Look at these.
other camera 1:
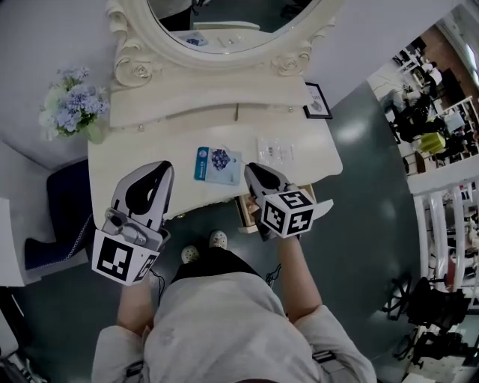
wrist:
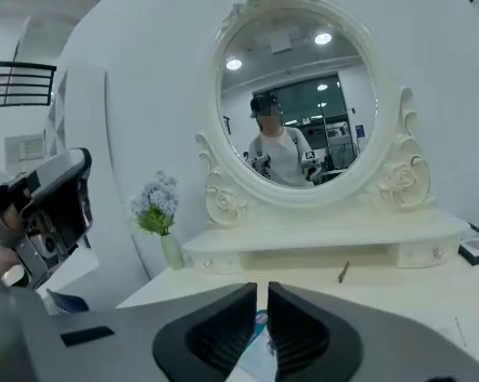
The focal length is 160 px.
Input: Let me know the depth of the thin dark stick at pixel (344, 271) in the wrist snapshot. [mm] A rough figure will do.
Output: 297
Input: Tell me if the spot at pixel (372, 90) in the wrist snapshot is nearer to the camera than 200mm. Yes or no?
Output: No.
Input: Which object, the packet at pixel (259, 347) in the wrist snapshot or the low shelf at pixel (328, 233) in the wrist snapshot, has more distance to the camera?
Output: low shelf
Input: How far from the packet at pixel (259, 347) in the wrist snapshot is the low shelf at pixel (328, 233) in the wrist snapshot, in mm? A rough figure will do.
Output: 277
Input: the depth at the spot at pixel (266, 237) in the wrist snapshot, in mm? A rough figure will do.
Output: 403
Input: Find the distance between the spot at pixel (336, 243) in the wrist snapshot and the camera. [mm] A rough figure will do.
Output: 292
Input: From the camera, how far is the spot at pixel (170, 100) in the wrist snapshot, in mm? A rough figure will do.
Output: 566
